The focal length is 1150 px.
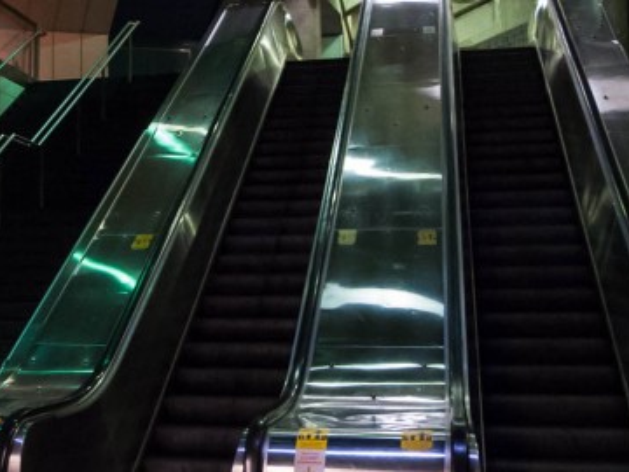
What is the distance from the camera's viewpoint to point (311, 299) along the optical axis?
5707 millimetres

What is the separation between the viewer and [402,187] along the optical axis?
6.79m

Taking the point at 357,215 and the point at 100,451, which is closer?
the point at 100,451

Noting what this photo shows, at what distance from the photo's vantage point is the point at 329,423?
4225 mm

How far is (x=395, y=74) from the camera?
8.83 metres

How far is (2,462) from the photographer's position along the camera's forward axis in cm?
408

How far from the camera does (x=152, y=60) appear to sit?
689 inches

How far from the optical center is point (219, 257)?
7039 mm

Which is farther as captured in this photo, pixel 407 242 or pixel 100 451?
pixel 407 242

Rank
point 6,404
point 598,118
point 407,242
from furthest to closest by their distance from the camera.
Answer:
point 598,118
point 407,242
point 6,404

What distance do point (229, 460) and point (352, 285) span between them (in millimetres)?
1085

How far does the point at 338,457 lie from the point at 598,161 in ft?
12.0

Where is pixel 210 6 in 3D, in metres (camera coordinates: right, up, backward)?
(-1.78, 3.96, -19.82)

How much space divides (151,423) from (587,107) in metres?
3.86

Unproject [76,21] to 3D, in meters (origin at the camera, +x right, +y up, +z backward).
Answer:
(-3.81, 3.45, -18.20)

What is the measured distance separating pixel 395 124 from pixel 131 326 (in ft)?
9.60

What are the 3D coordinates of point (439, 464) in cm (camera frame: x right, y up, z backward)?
(40, -75, -389)

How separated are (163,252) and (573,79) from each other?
152 inches

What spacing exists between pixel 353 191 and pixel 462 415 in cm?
258

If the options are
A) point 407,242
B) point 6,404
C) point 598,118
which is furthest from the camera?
point 598,118

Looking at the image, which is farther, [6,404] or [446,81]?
[446,81]

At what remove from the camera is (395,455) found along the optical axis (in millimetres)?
3908

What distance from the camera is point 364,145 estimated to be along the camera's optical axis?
7432 millimetres
